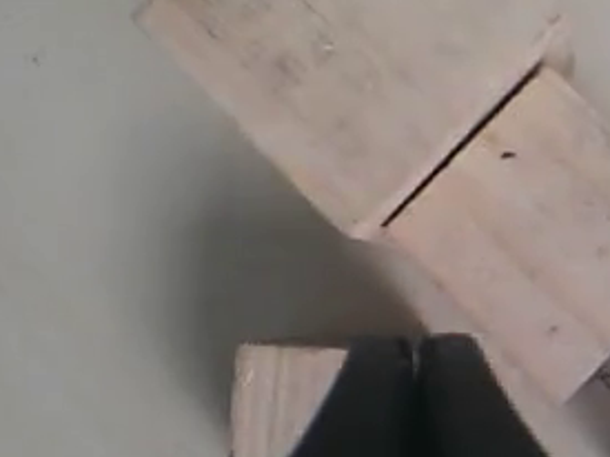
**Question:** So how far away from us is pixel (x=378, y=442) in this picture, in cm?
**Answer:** 9.4cm

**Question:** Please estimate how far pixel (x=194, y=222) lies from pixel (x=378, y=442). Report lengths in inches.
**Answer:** 10.6in

